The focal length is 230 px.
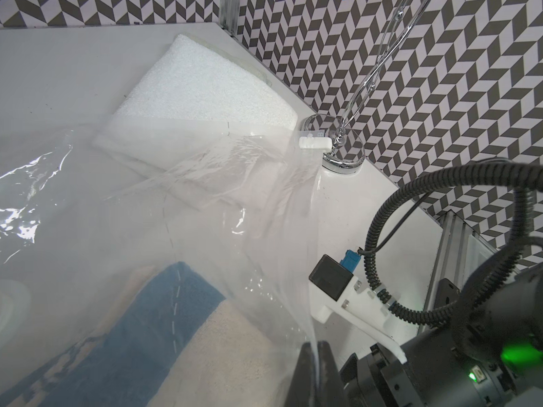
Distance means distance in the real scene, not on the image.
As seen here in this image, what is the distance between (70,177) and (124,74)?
0.661 feet

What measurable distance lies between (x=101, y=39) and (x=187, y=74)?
0.657 ft

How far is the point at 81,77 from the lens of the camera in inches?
14.38

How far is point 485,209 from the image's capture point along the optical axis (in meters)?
0.437

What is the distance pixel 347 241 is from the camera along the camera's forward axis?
1.189 feet

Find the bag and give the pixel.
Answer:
[134, 211]

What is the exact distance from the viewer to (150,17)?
50.3 cm

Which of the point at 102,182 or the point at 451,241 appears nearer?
the point at 102,182

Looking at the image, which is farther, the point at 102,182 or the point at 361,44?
the point at 361,44

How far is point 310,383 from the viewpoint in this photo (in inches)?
2.60

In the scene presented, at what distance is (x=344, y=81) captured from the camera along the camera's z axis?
495mm

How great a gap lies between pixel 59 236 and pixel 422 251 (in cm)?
52.2

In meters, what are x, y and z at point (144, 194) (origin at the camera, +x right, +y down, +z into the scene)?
(-0.146, -0.009, 0.288)

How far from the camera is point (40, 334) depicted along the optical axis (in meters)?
0.200

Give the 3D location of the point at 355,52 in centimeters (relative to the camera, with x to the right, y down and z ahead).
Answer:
(17.3, -28.7, 45.6)

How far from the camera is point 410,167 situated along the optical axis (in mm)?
489

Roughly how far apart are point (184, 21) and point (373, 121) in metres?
0.476

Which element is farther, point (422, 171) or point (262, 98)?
point (422, 171)
